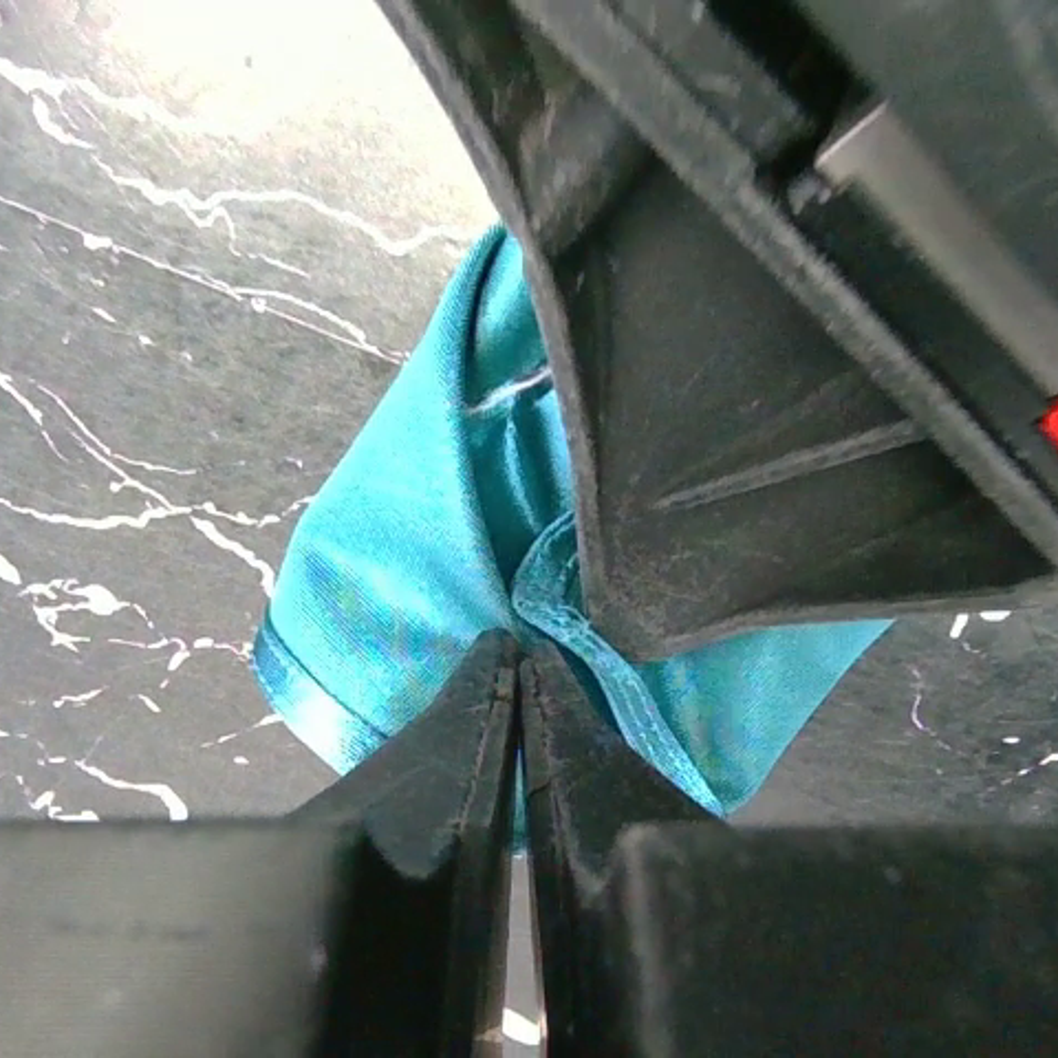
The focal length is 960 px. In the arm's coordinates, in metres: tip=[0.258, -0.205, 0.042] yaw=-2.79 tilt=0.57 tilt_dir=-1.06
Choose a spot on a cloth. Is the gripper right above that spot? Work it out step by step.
Cloth: pixel (428, 560)
Where the gripper would land: (534, 584)
Gap right in the image ~ -0.014 m
Gap up in the image ~ 0.014 m
Image right, in the arm's axes = (cos(yaw), sin(yaw)) = (cos(-2.79), sin(-2.79)) = (-0.939, -0.344)
Image up, in the arm's axes = (-sin(yaw), cos(yaw)) = (0.344, -0.939)
Move = gap right * image right + gap up * image up = -0.014 * (-0.939, -0.344) + 0.014 * (0.344, -0.939) = (0.018, -0.008) m
Target = tip + move = (0.258, -0.205) + (0.018, -0.008) = (0.276, -0.213) m
Distance to move = sqrt(0.018**2 + (-0.008)**2) = 0.01970 m
Lined up (within 0.02 m)? 0.01970 < 0.02, so yes
